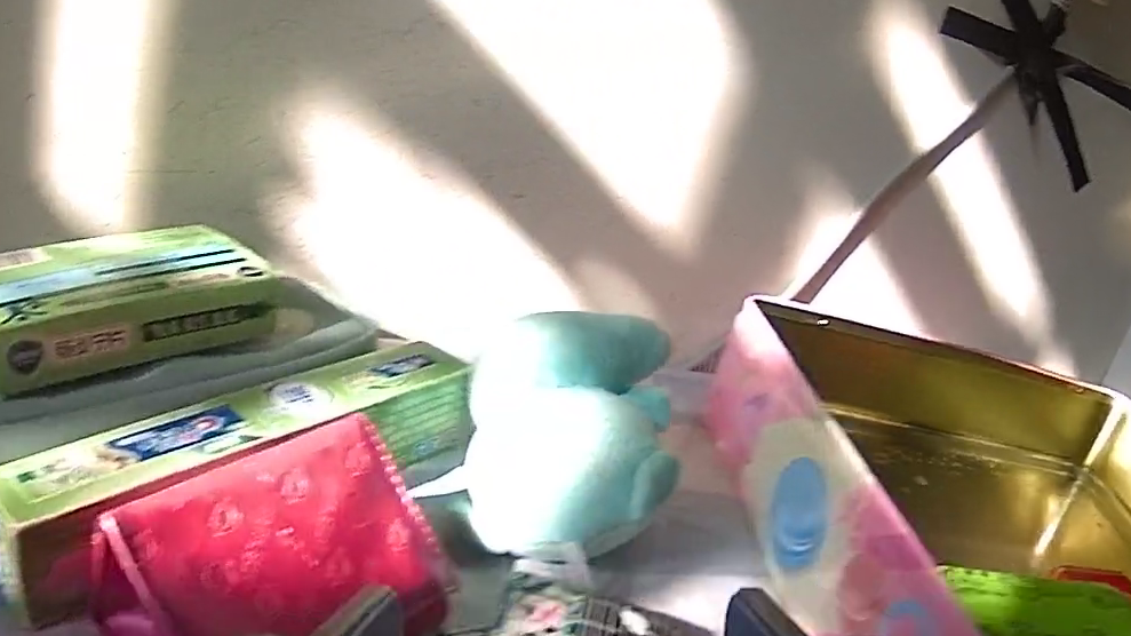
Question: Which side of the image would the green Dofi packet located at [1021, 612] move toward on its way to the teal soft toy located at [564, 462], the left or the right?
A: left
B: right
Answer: A: left

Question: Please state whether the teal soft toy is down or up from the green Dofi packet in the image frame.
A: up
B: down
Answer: A: up

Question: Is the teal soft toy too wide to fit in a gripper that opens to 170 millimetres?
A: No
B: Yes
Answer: A: No

